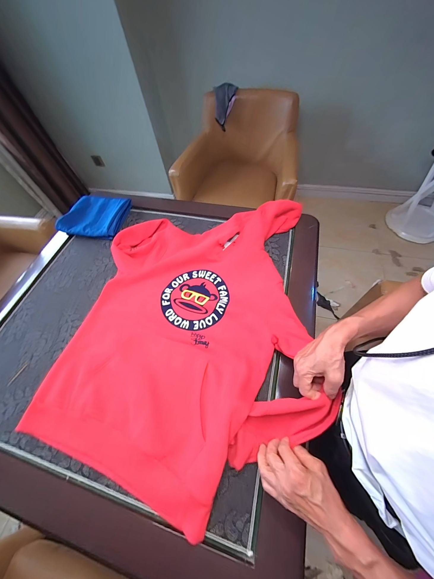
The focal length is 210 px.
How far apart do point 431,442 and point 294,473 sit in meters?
0.214

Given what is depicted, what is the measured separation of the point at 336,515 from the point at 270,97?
1473 mm

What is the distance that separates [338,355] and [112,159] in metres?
1.893

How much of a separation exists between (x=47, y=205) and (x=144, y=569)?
82.13 inches

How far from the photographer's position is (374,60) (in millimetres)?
768

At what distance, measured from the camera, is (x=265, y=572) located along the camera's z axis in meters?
0.340

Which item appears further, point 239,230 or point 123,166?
point 123,166

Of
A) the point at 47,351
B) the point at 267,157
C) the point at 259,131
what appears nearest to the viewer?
the point at 47,351

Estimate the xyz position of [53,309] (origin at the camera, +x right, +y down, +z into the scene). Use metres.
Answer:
(-0.487, 0.061, 0.622)

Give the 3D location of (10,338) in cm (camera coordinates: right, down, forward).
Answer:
(-57.1, 13.6, 57.8)

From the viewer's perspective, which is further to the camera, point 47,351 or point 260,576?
point 47,351

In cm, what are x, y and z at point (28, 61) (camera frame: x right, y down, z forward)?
(-97.8, -118.3, 108.5)

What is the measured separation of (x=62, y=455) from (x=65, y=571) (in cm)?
42.7

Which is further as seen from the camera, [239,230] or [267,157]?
[267,157]

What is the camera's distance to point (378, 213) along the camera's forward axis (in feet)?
4.900

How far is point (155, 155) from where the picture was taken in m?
1.530

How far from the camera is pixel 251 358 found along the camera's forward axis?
1.635 feet

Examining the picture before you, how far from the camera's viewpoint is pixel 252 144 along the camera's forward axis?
1.282 m

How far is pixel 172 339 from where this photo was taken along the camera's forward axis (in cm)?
54.3

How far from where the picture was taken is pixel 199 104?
4.379 ft

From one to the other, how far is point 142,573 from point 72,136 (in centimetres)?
204.0

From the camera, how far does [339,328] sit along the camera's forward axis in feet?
1.184

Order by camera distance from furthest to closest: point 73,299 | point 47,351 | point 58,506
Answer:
point 73,299, point 47,351, point 58,506
